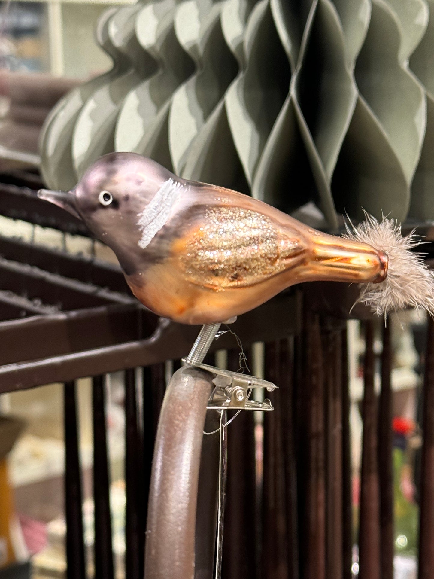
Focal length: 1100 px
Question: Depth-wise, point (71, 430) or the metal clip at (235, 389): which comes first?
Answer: the metal clip at (235, 389)

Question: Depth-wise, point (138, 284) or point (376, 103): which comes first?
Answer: point (138, 284)

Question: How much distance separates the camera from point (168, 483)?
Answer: 30.7cm

